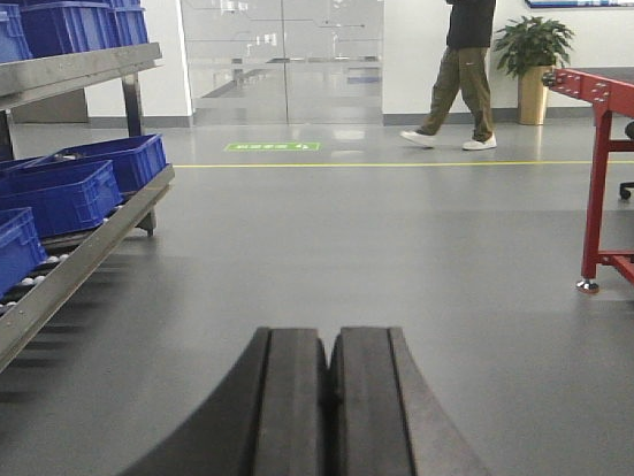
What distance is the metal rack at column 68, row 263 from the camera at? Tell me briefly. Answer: Around 159 centimeters.
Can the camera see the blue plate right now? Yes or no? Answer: No.
